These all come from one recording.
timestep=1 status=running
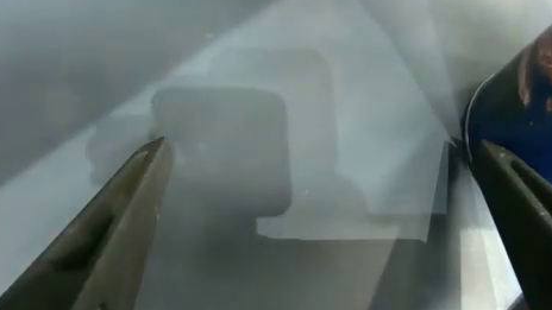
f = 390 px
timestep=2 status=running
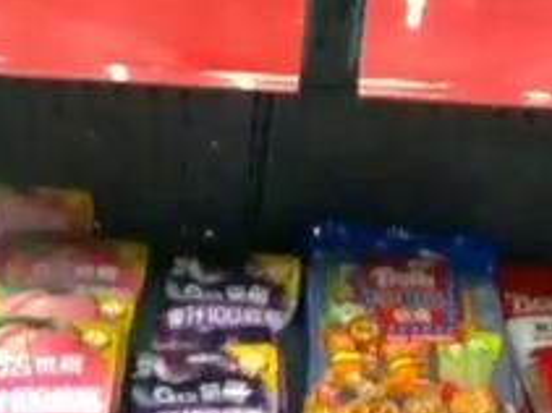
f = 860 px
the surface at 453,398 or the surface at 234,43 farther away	The surface at 453,398
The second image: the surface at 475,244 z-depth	75.4 cm
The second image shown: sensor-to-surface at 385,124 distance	71.2 cm
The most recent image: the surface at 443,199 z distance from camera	75.8 cm
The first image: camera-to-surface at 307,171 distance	13.7 cm
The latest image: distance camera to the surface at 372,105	70.4 cm
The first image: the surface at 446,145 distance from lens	14.0 cm
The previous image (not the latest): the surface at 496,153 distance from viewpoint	11.3 cm
